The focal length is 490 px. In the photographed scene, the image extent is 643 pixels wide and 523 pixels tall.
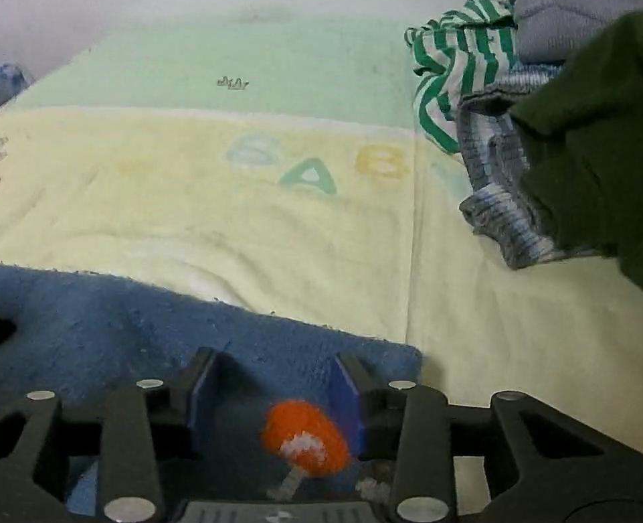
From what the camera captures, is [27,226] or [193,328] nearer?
[193,328]

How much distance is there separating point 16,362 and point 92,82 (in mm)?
375

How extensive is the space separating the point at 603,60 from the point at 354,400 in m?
0.235

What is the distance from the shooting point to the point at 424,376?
196mm

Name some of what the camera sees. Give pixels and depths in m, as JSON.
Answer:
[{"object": "blue towel", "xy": [148, 318], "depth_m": 0.160}]

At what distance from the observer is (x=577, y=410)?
0.179 meters

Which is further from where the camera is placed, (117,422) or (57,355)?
(57,355)

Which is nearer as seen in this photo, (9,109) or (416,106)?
(416,106)

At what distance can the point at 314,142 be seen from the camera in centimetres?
33.2

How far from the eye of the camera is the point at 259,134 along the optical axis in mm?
342

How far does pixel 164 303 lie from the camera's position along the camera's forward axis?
0.161 metres

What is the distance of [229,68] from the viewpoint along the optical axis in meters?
0.433

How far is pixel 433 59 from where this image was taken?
35.0 cm

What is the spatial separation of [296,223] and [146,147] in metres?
0.142

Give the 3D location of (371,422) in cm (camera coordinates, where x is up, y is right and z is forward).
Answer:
(-3.1, 1.0, 9.2)

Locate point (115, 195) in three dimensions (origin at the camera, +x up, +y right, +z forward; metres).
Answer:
(0.041, -0.129, 0.294)

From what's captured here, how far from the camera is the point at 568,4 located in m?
0.293

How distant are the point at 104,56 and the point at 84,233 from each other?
32.7 cm
